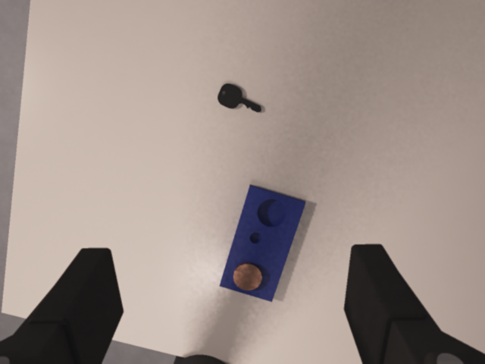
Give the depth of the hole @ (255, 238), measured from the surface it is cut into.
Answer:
0.007 meters
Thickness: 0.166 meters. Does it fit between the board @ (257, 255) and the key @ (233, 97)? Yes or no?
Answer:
No
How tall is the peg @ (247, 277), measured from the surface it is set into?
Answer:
0.006 meters
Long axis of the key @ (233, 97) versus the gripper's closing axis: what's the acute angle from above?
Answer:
26°
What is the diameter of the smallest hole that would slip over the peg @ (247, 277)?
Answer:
0.032 meters
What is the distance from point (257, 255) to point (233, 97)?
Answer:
0.178 meters
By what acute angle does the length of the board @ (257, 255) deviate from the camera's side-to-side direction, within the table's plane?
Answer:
74°
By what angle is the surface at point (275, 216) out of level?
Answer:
0°
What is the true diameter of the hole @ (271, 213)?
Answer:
0.032 meters
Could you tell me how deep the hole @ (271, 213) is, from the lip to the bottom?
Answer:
0.008 meters
